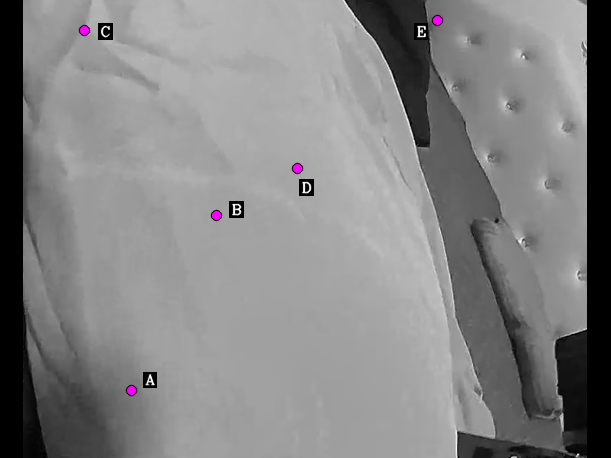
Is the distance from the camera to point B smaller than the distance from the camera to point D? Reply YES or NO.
YES
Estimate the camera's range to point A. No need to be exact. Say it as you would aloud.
Eight centimetres
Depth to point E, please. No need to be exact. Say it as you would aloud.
One hundred fifteen centimetres
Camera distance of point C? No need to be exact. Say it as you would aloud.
Twelve centimetres
